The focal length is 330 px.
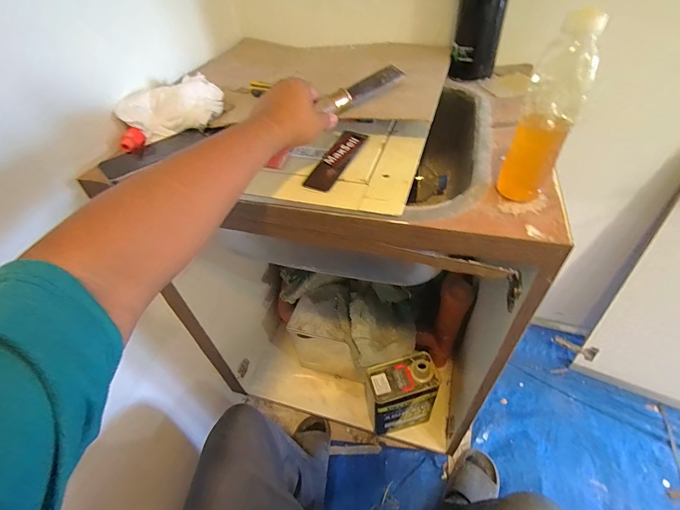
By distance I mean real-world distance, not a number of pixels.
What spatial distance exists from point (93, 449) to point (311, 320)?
518 millimetres

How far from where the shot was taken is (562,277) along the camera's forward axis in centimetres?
105.9

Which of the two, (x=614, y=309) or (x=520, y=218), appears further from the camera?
(x=614, y=309)

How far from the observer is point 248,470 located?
0.52m

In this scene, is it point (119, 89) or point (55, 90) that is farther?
point (119, 89)

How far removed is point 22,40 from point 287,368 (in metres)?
0.96

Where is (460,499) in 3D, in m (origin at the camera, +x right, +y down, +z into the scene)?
(0.301, 0.611, 0.832)

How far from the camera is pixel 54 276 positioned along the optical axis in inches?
8.09

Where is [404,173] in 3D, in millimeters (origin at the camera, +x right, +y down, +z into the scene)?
(85, -107, 441)

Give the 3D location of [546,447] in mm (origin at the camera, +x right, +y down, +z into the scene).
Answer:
(589, 551, 952)

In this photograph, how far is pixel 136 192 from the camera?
0.837ft

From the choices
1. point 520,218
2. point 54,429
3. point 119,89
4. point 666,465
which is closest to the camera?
point 54,429

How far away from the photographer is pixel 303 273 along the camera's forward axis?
36.82 inches

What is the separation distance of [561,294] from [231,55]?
3.904ft

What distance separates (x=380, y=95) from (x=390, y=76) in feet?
0.15

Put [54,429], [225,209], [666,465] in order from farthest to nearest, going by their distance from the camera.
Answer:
[666,465] > [225,209] > [54,429]

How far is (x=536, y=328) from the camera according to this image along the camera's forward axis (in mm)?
1206

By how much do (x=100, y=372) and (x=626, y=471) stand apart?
1.26 m

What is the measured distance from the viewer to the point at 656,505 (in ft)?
2.77

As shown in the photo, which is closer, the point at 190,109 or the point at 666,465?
the point at 190,109

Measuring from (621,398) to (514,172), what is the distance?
1.07 meters

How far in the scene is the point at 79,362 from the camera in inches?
8.23

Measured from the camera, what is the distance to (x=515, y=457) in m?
0.94
